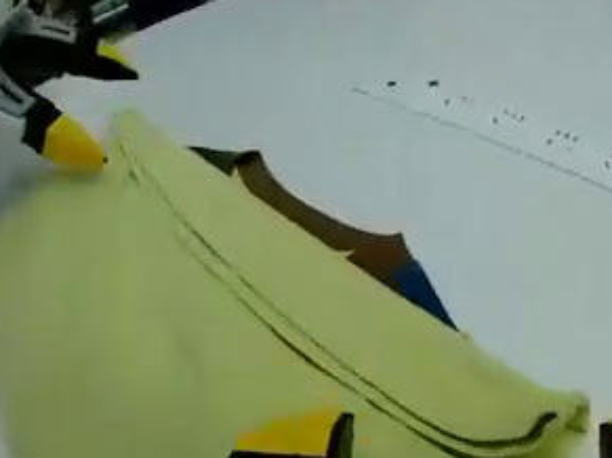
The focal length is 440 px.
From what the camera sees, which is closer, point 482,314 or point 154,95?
point 482,314

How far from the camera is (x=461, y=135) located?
0.910 feet

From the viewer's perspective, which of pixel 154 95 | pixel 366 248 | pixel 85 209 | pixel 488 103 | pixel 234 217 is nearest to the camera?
pixel 366 248

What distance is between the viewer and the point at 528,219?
212 millimetres

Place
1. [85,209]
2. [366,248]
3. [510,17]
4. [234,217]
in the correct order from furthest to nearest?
[510,17] > [85,209] > [234,217] > [366,248]

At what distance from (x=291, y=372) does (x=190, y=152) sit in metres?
0.19

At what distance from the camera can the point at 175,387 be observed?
0.571 feet

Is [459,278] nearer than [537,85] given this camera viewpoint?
Yes

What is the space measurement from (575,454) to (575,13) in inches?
22.65

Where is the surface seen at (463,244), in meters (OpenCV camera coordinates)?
(0.077, 0.008, 0.208)

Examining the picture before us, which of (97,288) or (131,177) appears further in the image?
(131,177)

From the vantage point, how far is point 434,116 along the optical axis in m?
0.30

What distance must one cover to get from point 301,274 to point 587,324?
0.13m

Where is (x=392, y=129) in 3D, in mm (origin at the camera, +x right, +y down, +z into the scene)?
(57, -68, 294)

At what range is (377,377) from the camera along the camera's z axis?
0.527 ft

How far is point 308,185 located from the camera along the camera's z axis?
263mm

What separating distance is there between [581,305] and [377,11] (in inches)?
18.01

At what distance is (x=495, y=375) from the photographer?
14.8 cm

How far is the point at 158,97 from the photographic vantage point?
1.328 ft

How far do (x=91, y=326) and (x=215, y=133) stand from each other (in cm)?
17.6

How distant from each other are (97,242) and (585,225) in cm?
28.0

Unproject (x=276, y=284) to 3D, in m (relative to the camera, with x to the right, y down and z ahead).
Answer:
(-0.014, 0.025, 0.204)

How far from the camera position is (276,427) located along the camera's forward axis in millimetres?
102
